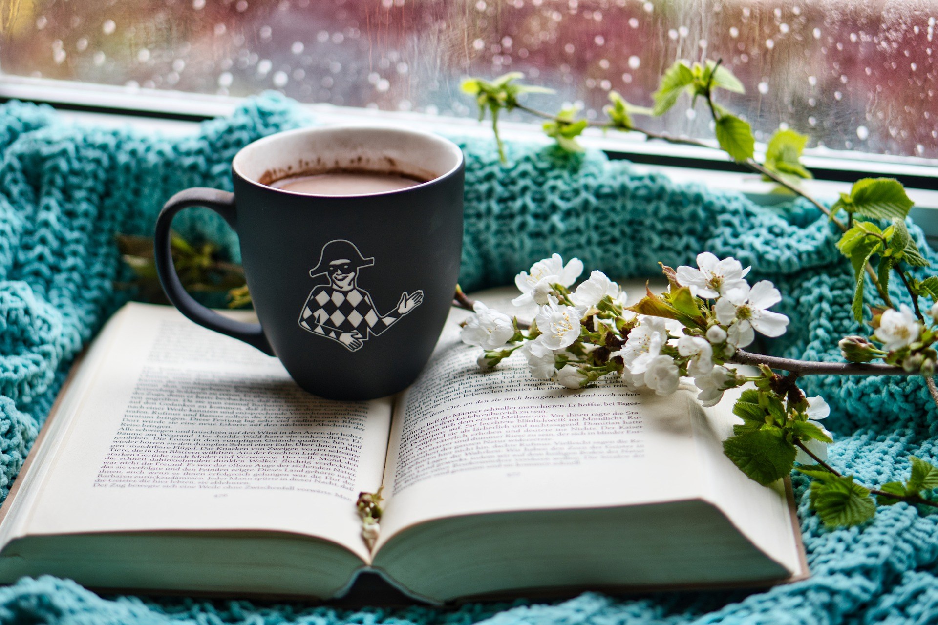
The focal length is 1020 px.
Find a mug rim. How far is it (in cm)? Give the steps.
Position in the image: (348, 127)
Endpoints: (232, 159), (464, 156)
Span in the image = sqrt((464 - 232)^2 + (159 - 156)^2) = 232 px
Actual span ≈ 9.1 cm
Depth = focal length * actual span / span in the image = 1020 * 9.1 / 232 = 40.0 cm
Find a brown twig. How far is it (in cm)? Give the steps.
Position in the image: (748, 165)
Endpoints: (517, 106), (888, 294)
Span in the image = sqrt((888 - 517)^2 + (294 - 106)^2) = 416 px
Actual span ≈ 18.0 cm
Depth = focal length * actual span / span in the image = 1020 * 18.0 / 416 = 44.1 cm
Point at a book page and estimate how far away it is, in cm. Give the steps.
Position in the image: (541, 442)
Endpoints: (392, 437), (783, 496)
Span in the image = sqrt((783 - 392)^2 + (496 - 437)^2) = 395 px
Actual span ≈ 13.8 cm
Depth = focal length * actual span / span in the image = 1020 * 13.8 / 395 = 35.6 cm
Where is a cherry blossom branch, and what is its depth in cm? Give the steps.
Position in the image: (772, 362)
Endpoints: (453, 302), (937, 388)
Span in the image = sqrt((937 - 453)^2 + (388 - 302)^2) = 492 px
Actual span ≈ 17.2 cm
Depth = focal length * actual span / span in the image = 1020 * 17.2 / 492 = 35.7 cm
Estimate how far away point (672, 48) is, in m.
0.482
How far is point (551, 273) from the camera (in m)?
0.393
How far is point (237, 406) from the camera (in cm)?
41.0
